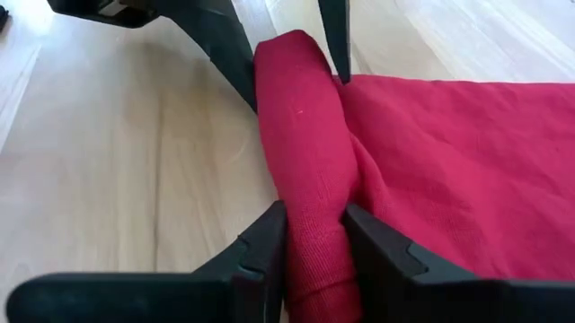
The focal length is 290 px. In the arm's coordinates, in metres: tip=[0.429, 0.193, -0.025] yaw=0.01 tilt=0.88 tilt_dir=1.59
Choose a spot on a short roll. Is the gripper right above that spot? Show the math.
Short roll: at (309, 179)
Where the gripper would land: (317, 211)
Gap right in the picture ≈ -0.003 m
Gap up in the picture ≈ 0.005 m
Picture right, in the arm's axes = (cos(yaw), sin(yaw)) = (cos(0.01), sin(0.01)) = (1.000, 0.010)
Picture up, in the arm's axes = (-sin(yaw), cos(yaw)) = (-0.010, 1.000)
Move = gap right × picture right + gap up × picture up = -0.003 × (1.000, 0.010) + 0.005 × (-0.010, 1.000) = (-0.003, 0.005) m
Target = tip + move = (0.429, 0.193) + (-0.003, 0.005) = (0.426, 0.198) m
Distance to move = √((-0.003)² + 0.005²) = 0.006 m
Lined up (within 0.02 m)? 0.006 < 0.02, so yes
